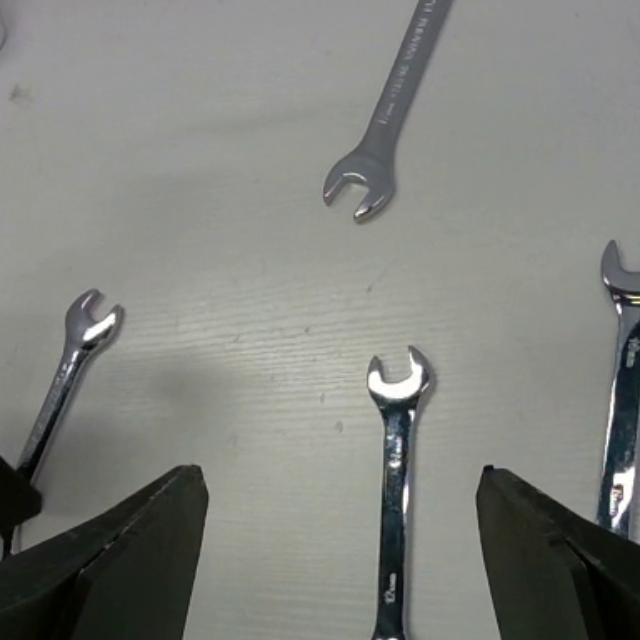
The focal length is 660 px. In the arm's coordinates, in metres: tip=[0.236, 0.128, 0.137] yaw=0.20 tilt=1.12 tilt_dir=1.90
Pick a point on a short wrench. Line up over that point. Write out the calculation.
Short wrench: pixel (390, 527)
Where the gripper would land: (426, 518)
Offset right in the picture ~ -0.015 m
Offset up in the picture ~ -0.004 m
Picture right, in the arm's axes = (cos(yaw), sin(yaw)) = (cos(0.20), sin(0.20)) = (0.980, 0.199)
Picture up, in the arm's axes = (-sin(yaw), cos(yaw)) = (-0.199, 0.980)
Move = offset right * picture right + offset up * picture up = -0.015 * (0.980, 0.199) + (-0.004) * (-0.199, 0.980) = (-0.014, -0.007) m
Goal = tip + move = (0.236, 0.128) + (-0.014, -0.007) = (0.222, 0.121) m
Length of the move = sqrt((-0.014)**2 + (-0.007)**2) = 0.016 m
Lined up to begin with (within 0.02 m)? 0.016 < 0.02, so yes
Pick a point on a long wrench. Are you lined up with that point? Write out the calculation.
Long wrench: pixel (627, 394)
Where the gripper would land: (426, 518)
Offset right in the picture ~ 0.084 m
Offset up in the picture ~ 0.048 m
Picture right, in the arm's axes = (cos(yaw), sin(yaw)) = (cos(0.20), sin(0.20)) = (0.980, 0.199)
Picture up, in the arm's axes = (-sin(yaw), cos(yaw)) = (-0.199, 0.980)
Move = offset right * picture right + offset up * picture up = 0.084 * (0.980, 0.199) + 0.048 * (-0.199, 0.980) = (0.073, 0.064) m
Goal = tip + move = (0.236, 0.128) + (0.073, 0.064) = (0.309, 0.192) m
Length of the move = sqrt(0.073**2 + 0.064**2) = 0.097 m
Lined up (within 0.02 m)? 0.097 >= 0.02, so no
